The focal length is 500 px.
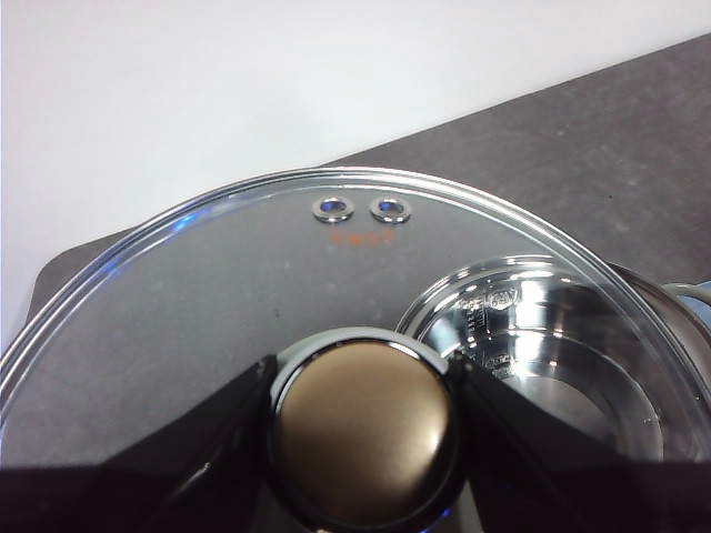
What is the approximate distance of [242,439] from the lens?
9.8 cm

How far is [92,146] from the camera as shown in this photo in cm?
70.9

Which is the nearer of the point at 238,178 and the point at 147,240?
the point at 147,240

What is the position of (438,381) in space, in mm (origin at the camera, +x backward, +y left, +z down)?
(-111, -16, 25)

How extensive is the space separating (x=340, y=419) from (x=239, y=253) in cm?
8.8

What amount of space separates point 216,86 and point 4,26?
247 millimetres

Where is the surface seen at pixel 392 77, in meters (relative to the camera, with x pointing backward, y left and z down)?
(-0.788, -0.045, -0.297)

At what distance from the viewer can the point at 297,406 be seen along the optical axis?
106mm

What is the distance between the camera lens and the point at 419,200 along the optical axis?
0.616ft

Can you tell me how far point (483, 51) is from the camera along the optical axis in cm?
80.6

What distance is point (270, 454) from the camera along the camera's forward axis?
0.10 meters

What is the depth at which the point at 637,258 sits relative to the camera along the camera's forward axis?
59.6 centimetres

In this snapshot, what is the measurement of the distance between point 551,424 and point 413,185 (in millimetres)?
115

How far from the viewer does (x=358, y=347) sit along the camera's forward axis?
0.370 ft

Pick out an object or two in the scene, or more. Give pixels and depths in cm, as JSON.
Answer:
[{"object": "knob", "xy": [366, 431], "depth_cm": 10.3}, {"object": "lid", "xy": [223, 289], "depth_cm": 16.9}]

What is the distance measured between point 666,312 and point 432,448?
0.32m

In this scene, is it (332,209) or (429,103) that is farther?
(429,103)

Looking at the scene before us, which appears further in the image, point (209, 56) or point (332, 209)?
point (209, 56)
